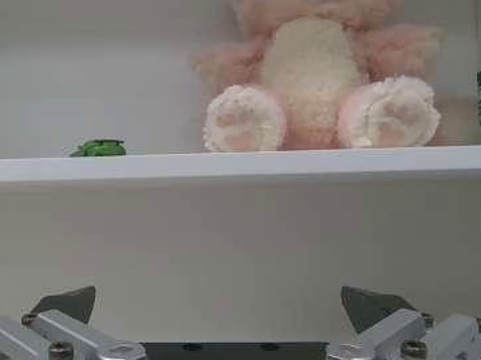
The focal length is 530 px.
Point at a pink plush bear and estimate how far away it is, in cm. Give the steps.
Pixel: (316, 78)
Edges: (227, 43), (439, 37)
Span in the image = sqrt((439 - 227)^2 + (43 - 37)^2) = 212 px
Physical span: about 21.0 cm
Depth = focal length * physical span / span in the image = 530 * 21.0 / 212 = 52.5 cm
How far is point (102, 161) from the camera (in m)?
0.416
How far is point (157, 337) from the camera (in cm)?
64.9
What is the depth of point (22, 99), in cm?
66.9
